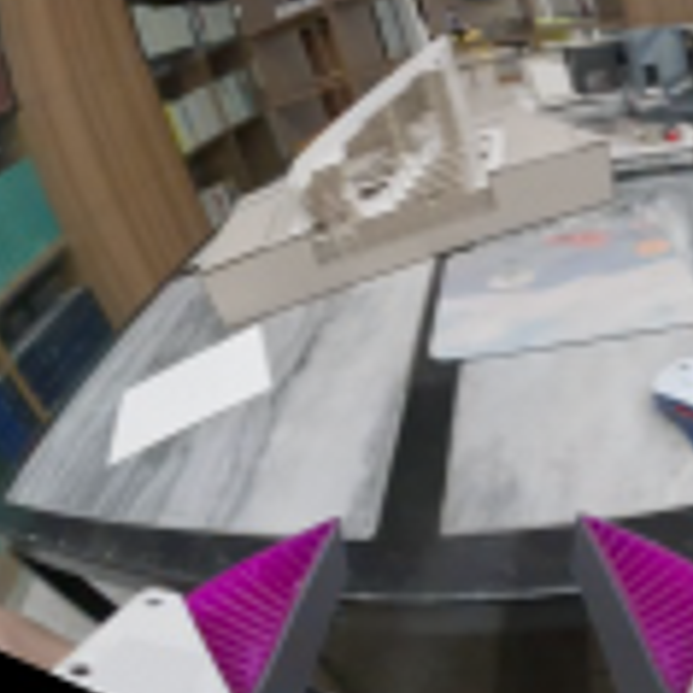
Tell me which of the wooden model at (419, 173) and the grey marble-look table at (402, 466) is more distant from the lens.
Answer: The wooden model.
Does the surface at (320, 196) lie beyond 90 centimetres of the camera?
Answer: No.
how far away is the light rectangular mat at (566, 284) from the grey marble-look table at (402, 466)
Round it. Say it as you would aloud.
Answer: Twenty-six centimetres.
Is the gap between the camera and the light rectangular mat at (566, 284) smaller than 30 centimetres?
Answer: No.
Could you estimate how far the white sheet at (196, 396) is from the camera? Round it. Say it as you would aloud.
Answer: Fifty-five centimetres.
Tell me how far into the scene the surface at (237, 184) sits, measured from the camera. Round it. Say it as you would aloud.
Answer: Two hundred fifty-six centimetres.
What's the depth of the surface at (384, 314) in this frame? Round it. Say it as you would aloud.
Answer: Fifty-six centimetres.
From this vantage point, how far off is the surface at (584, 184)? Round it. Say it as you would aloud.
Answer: Fifty-eight centimetres.
